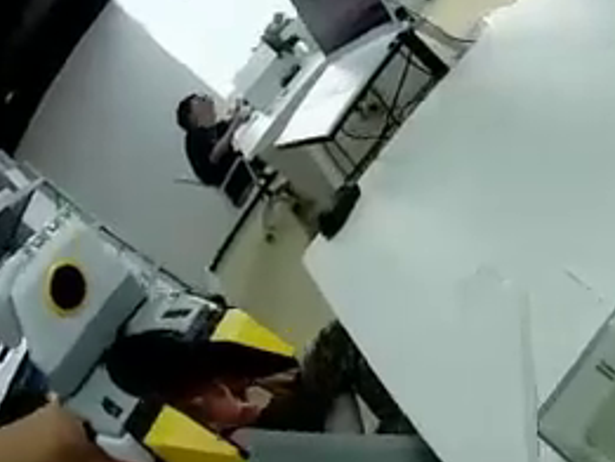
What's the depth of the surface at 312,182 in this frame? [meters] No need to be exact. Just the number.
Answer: 2.86
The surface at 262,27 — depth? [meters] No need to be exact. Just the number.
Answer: 4.33
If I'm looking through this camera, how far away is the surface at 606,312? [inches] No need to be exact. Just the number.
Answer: 12
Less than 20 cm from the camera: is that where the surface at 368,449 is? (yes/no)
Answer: No.
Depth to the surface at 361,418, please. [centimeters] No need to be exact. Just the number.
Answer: 113
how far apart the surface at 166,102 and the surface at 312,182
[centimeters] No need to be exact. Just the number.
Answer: 227
